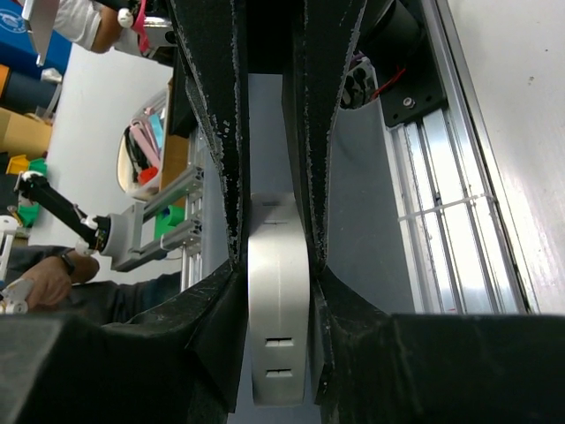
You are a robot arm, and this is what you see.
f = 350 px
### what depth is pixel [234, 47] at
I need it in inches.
3.4 inches

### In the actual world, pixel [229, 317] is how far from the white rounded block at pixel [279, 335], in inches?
0.7 inches

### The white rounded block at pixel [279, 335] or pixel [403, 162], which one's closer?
the white rounded block at pixel [279, 335]

